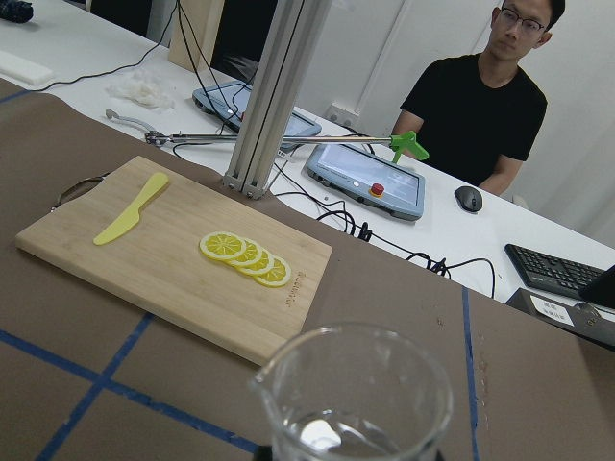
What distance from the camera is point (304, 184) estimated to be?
1022mm

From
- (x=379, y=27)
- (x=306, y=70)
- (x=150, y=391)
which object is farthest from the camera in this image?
(x=379, y=27)

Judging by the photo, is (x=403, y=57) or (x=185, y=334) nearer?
(x=185, y=334)

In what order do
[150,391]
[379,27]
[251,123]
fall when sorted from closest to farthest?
[150,391], [251,123], [379,27]

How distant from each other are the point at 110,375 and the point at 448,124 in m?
1.415

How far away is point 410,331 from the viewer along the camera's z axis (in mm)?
615

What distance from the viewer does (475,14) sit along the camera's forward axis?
2.187m

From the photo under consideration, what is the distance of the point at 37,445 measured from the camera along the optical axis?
358 millimetres

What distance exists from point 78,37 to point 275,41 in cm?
89.2

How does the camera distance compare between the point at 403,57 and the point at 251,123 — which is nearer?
the point at 251,123

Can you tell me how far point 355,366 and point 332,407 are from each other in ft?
0.059

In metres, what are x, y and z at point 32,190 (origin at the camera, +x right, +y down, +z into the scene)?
(-0.356, -0.049, 0.571)

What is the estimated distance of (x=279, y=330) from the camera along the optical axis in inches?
20.22

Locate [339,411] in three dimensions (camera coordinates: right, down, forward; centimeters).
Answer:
(1.2, 7.1, 17.2)

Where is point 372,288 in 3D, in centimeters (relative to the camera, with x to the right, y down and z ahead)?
(9.4, 8.8, 65.9)

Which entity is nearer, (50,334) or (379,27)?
(50,334)

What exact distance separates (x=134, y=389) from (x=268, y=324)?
158mm

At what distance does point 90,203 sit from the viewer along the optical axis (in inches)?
22.19

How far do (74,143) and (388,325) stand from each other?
538 mm

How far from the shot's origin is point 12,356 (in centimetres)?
40.4

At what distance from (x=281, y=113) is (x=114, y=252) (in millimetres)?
289

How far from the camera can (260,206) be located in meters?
0.699

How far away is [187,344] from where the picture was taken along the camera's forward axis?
47.8 centimetres
